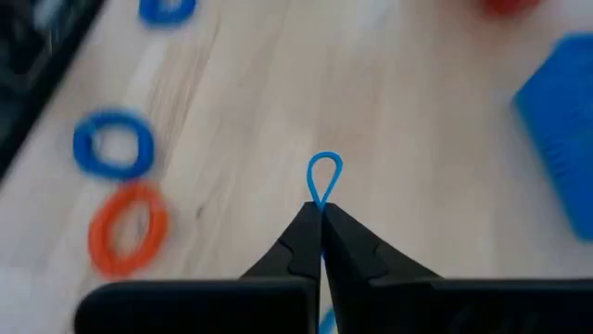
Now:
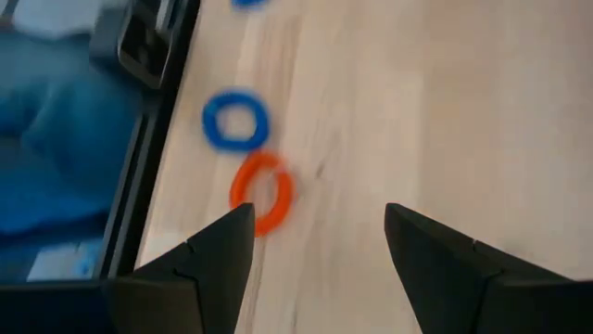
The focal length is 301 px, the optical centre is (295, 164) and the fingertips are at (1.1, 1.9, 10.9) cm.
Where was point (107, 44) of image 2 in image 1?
out of view
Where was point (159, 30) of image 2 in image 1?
[43, 26]
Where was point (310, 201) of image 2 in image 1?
[183, 244]
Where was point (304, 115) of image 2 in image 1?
[194, 151]
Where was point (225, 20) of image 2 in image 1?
[127, 33]
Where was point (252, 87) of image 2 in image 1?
[142, 110]
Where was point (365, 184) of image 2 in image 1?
[244, 231]
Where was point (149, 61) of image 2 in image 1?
[10, 56]
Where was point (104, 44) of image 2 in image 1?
out of view
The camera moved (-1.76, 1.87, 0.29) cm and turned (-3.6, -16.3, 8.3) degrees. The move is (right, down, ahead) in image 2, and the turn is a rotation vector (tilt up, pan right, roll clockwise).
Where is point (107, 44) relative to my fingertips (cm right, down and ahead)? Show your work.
Same point in image 1: out of view, so can't triangulate
Depth ≈ 19.6 cm
Right of the camera ≈ -12.4 cm
Down from the camera ≈ -7.9 cm
From the fingertips = (right, down, depth) − fingertips = (-12.4, -7.9, 19.6) − (1.1, 1.9, 10.9) = (-13.5, -9.8, 8.7) cm
Would the fingertips close on that exact spot? no
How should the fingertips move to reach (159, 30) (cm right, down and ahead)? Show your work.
Same point in image 1: (43, 26)
Lens distortion: small
Corrected for the turn = (43, 26) rotated by (3.6, 16.3, -8.3) degrees = (144, 56)
Parallax in y = 56 − 30 = 26 px
Pixels from centre = 56 − 164 = -108 px
Depth = (focal length × move down − pixels from centre × move ahead) / parallax = (301 × 1.87 − (-108) × 0.29) / 26 = (562.87 − (-31.32)) / 26 = 594.19 / 26 = 22.9 cm
Right of the camera ≈ -10.4 cm
Down from the camera ≈ -10.3 cm
From the fingertips = (right, down, depth) − fingertips = (-10.4, -10.3, 22.9) − (1.1, 1.9, 10.9) = (-11.5, -12.2, 12.0) cm
Would the fingertips close on that exact spot? no
